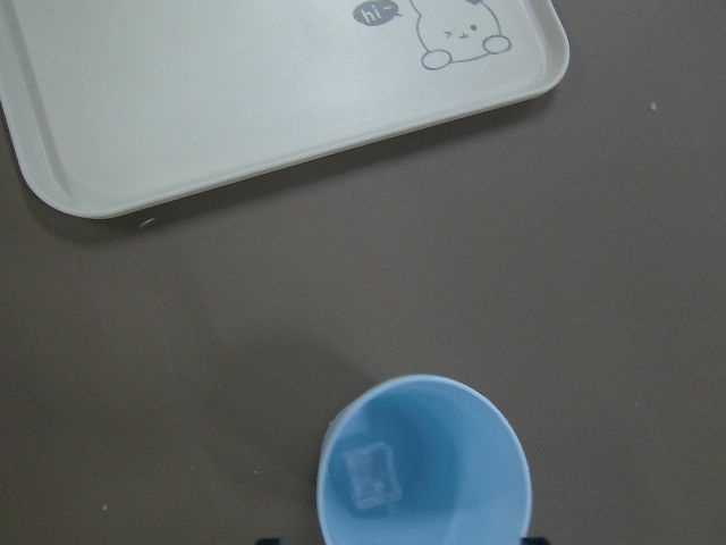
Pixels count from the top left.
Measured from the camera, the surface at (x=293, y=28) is 29.8 cm away.
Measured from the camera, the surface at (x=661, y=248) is 31.2 cm away.
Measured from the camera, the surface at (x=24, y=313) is 24.6 cm away.
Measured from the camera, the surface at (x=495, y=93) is 31.1 cm away.
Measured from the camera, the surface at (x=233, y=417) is 25.3 cm away.
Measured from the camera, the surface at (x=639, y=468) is 28.3 cm away.
